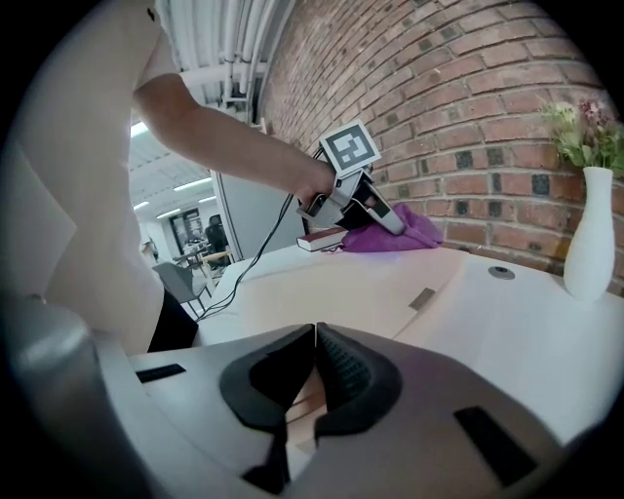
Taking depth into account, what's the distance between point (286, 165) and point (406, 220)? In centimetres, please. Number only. 21.9
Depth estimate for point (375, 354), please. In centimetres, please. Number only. 6.2
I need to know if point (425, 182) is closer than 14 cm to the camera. No
